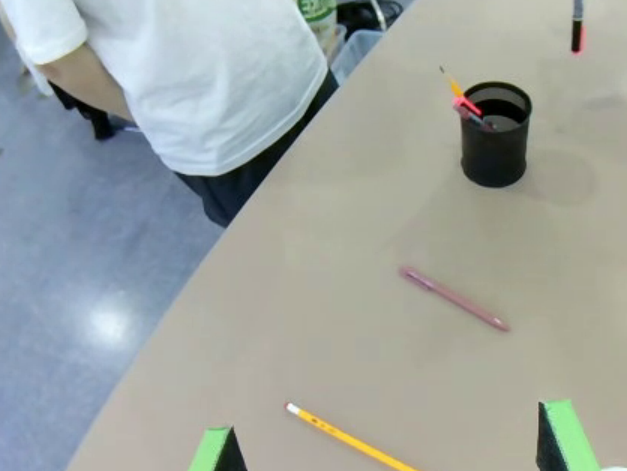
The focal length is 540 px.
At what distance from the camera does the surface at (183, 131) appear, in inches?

34.2 inches

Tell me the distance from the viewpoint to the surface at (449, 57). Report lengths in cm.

78.0 centimetres

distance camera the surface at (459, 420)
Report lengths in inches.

19.7 inches

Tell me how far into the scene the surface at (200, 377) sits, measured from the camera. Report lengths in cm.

59.8 centimetres

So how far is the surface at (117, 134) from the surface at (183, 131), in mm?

1792 millimetres

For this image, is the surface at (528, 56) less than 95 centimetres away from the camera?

Yes

